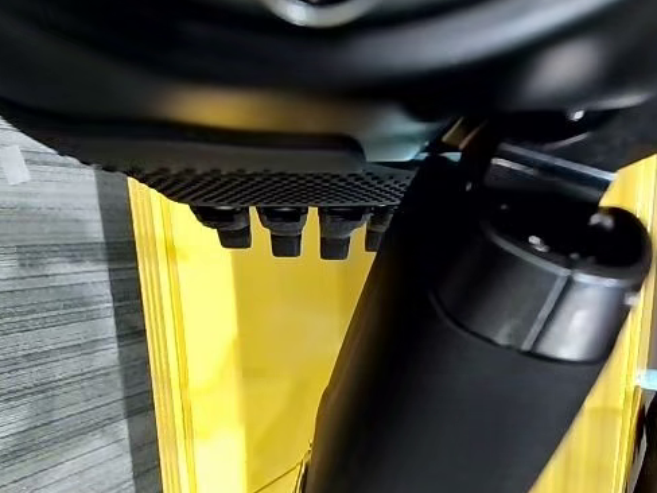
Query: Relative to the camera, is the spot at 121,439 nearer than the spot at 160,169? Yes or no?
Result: no
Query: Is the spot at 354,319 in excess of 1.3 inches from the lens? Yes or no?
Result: yes
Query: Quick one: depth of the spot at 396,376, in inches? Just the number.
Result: 2.3
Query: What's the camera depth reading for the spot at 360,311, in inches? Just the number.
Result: 2.7
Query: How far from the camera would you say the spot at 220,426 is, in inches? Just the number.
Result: 18.6
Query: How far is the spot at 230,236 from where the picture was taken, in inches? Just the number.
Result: 5.7
